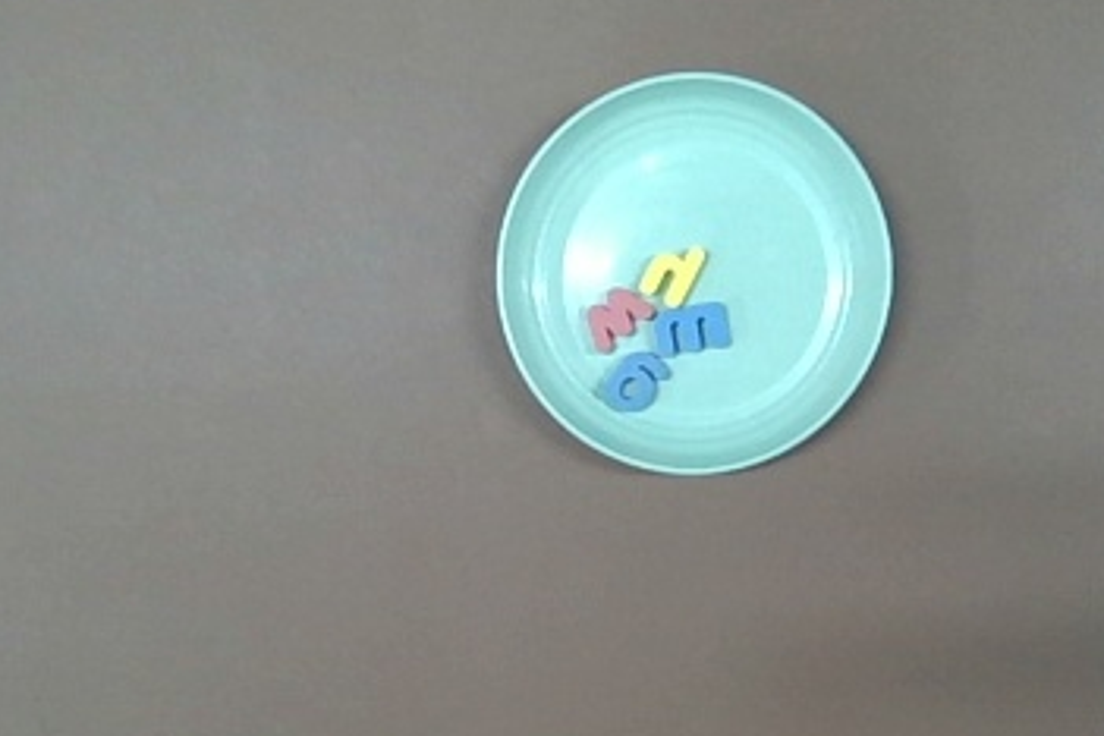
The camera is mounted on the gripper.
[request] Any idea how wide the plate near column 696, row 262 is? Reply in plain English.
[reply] Something like 20.0 centimeters.
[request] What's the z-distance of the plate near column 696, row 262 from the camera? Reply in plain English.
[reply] Maybe 63.3 centimeters.
